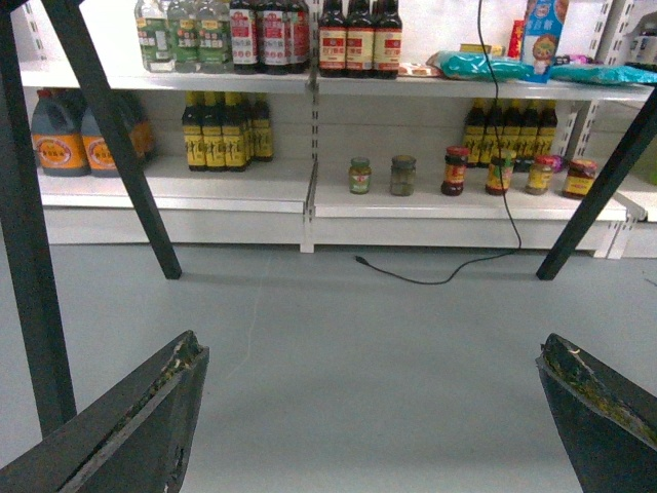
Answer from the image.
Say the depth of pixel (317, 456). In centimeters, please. About 68.4 cm.
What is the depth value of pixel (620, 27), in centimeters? 129.4 cm.
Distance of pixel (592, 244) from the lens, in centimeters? The depth is 125.7 cm.
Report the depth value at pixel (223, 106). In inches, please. Maybe 49.6 in.
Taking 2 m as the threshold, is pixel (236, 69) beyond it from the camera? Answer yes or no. no
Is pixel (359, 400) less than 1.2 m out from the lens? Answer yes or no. yes
